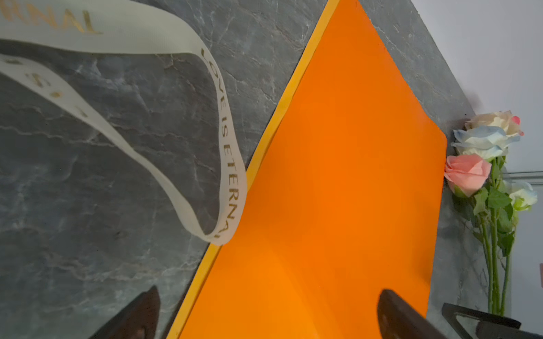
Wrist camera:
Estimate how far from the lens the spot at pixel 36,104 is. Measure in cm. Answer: Depth: 10.1 cm.
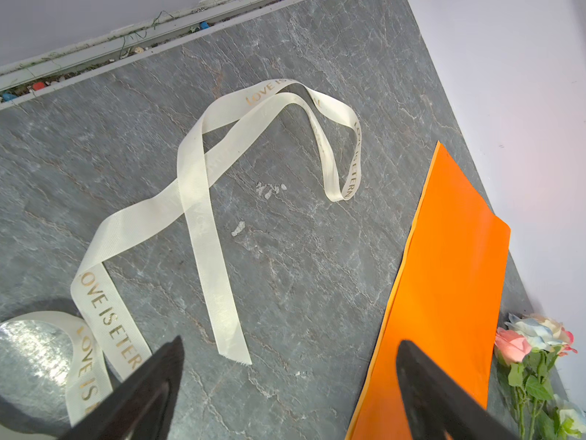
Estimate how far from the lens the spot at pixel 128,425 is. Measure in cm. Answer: Depth: 6.4 cm.
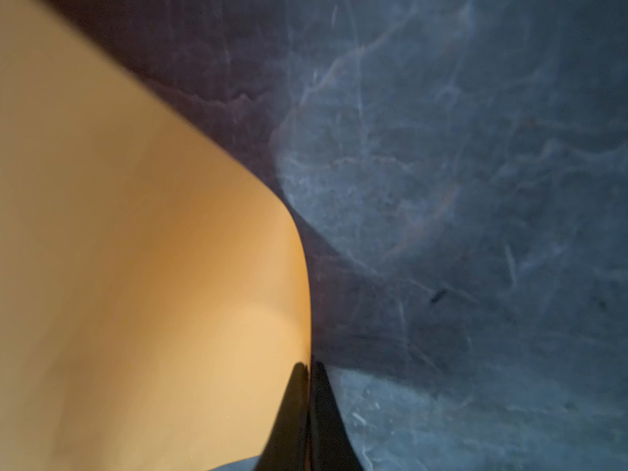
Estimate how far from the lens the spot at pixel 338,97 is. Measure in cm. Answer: Depth: 7.2 cm.
